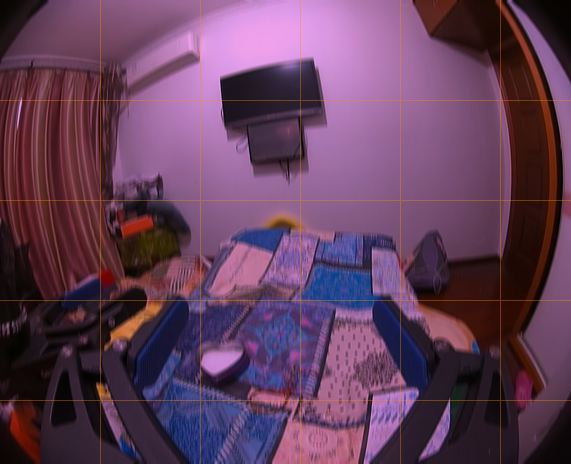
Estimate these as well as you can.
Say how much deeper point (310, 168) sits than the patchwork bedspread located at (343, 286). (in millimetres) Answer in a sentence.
The depth of point (310, 168) exceeds that of the patchwork bedspread located at (343, 286) by 824 mm.
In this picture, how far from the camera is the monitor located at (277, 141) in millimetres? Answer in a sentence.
The scene depth at the monitor located at (277, 141) is 1462 mm.
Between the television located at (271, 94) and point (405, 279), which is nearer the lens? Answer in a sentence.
Measured from the camera, the closer of point (405, 279) and the television located at (271, 94) is point (405, 279).
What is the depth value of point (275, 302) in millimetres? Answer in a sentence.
The photo places point (275, 302) at a depth of 556 mm.
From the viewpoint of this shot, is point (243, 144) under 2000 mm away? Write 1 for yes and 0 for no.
1
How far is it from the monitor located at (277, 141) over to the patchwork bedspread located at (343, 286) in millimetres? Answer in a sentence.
The vector from the monitor located at (277, 141) to the patchwork bedspread located at (343, 286) has a length of 1141 mm.
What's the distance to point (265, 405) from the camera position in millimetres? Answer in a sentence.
Looking through the camera, point (265, 405) is about 284 mm away.
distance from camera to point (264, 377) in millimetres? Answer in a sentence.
Point (264, 377) sits 348 mm from the camera.
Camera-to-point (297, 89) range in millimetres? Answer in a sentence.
Looking through the camera, point (297, 89) is about 1309 mm away.
